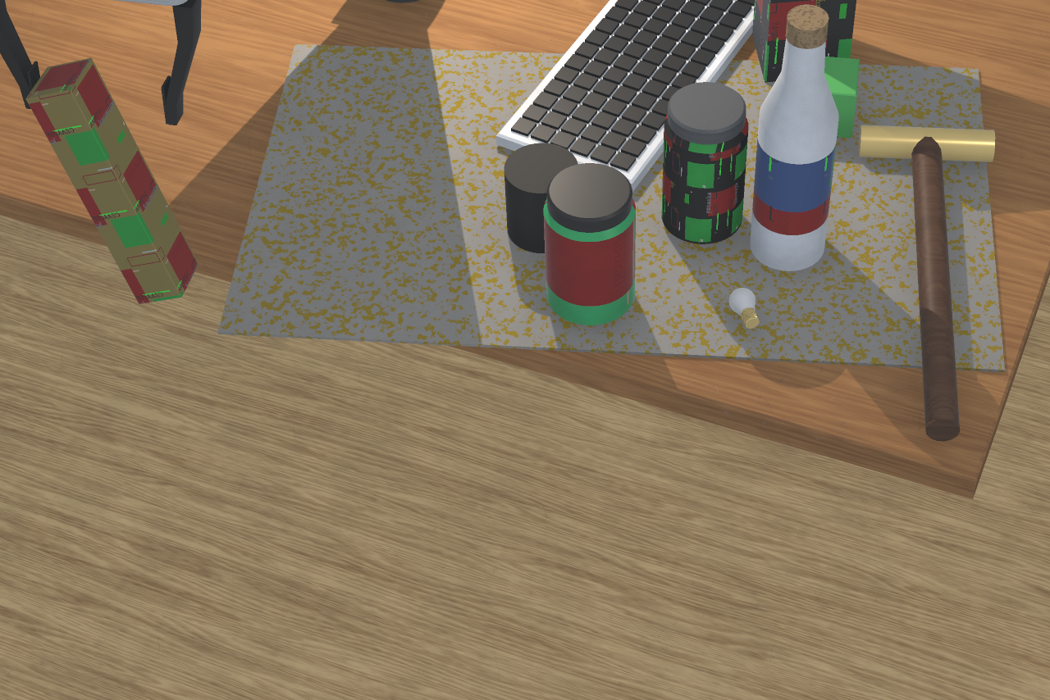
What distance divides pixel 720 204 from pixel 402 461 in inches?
33.06

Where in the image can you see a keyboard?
(629,79)

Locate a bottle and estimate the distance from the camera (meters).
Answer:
(796, 151), 1.513 meters

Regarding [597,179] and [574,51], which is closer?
[597,179]

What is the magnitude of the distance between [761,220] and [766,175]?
0.049 metres

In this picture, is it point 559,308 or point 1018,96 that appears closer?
point 559,308

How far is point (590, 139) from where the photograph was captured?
169.6 centimetres

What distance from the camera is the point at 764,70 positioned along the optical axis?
1760mm

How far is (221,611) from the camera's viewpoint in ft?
7.229

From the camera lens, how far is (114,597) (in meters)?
2.220

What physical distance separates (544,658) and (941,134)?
77.0cm

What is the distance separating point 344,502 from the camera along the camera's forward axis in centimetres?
230.0

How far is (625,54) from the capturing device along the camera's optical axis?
177.2cm

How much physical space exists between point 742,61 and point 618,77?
0.390 feet

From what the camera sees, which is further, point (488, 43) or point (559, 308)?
point (488, 43)

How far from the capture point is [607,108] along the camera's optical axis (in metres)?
1.721

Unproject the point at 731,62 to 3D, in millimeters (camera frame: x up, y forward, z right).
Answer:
(255, 1783, 183)

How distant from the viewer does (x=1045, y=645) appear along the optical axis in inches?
84.25

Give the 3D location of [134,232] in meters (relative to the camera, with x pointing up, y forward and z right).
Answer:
(0.086, 1.473, -0.285)
